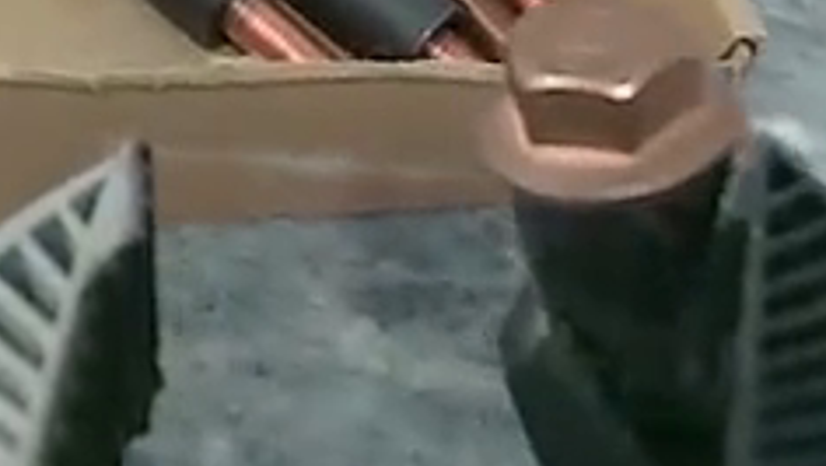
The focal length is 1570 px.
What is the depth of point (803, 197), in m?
0.12
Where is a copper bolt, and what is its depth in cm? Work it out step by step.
Position in the image: (621, 106)
Edge pixels: (507, 75), (737, 149)
Apparent size = √((737 - 507)² + (149 - 75)²) = 242 px
Physical size ≈ 1.8 cm
Depth = focal length · physical size / apparent size = 1570 · 1.8 / 242 = 11.7 cm
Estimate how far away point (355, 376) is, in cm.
22.5
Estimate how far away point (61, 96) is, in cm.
20.2
